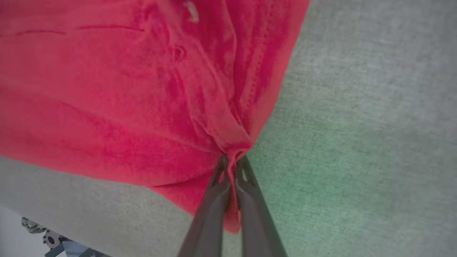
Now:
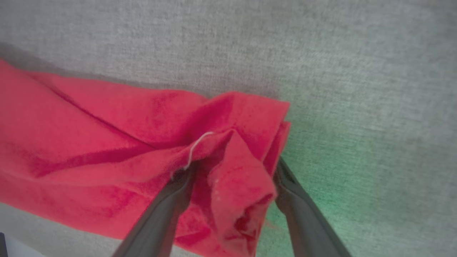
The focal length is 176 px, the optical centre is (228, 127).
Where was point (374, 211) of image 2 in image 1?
[382, 140]
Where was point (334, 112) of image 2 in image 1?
[342, 27]
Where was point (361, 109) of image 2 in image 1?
[369, 23]
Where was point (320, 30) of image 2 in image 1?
out of view
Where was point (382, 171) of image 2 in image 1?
[390, 93]
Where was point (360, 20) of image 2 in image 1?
out of view
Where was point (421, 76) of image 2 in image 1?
out of view
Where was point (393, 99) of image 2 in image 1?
[401, 13]
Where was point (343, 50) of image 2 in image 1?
out of view
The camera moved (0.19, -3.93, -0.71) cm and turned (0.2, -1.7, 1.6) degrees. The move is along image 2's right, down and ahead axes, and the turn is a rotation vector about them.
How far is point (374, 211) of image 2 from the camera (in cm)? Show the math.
Match in image 1: (382, 140)
Lens distortion: too large to triangulate
Estimated depth: about 8.9 cm
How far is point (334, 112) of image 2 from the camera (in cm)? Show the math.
Match in image 1: (342, 27)
Lens distortion: small
With the camera's turn undone = (342, 27) rotated by (-0.2, 1.7, -1.6) degrees = (346, 23)
Disparity in y = 23 - 112 = -89 px
Pixels from centre = 23 - 127 = -104 px
Depth = (focal length * move down - pixels from centre * move ahead) / disparity = (176 * (-3.93) - (-104) * (-0.71)) / (-89) = (-691.68 - 73.84) / (-89) = -765.52 / (-89) = 8.6 cm
